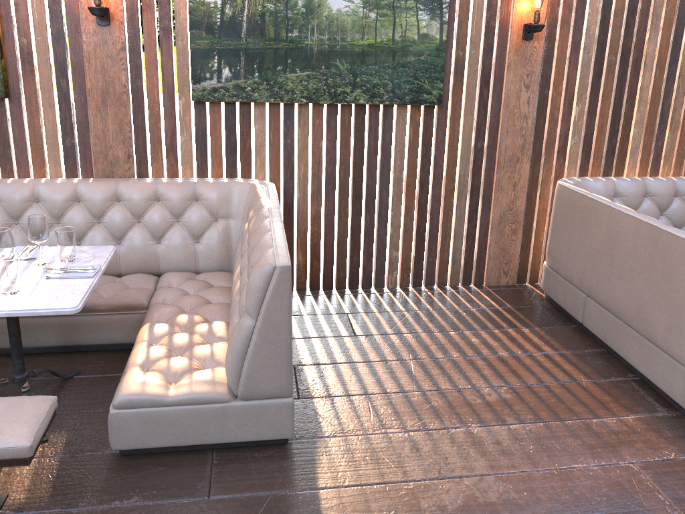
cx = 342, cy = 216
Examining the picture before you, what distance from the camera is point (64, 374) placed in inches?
123

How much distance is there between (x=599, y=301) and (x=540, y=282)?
1.00 m

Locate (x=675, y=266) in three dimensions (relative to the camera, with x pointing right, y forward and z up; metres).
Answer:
(1.66, 2.94, -0.24)

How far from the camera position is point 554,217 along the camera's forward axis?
4.10 metres

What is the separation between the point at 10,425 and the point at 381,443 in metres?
1.48

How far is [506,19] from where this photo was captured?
13.0 feet

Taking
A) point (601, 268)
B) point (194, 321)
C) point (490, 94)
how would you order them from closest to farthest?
1. point (194, 321)
2. point (601, 268)
3. point (490, 94)

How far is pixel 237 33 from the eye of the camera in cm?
368

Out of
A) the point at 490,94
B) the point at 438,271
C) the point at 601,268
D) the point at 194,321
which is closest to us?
the point at 194,321

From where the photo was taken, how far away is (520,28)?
13.1 ft

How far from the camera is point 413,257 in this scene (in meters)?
4.38

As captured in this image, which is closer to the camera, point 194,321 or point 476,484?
point 476,484

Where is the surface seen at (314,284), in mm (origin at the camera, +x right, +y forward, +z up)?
(-206, 4288, -485)

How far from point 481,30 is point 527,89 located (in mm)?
531

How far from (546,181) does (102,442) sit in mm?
3335

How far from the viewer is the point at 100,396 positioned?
116 inches

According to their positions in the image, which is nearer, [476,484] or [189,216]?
[476,484]

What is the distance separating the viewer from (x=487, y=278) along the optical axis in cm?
448

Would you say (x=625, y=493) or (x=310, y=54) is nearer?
(x=625, y=493)

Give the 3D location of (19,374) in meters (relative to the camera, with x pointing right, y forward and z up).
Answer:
(-1.51, 2.77, -0.74)

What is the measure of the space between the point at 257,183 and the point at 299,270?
0.78m

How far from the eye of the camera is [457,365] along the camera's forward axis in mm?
3335

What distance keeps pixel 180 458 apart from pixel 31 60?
2.57 meters
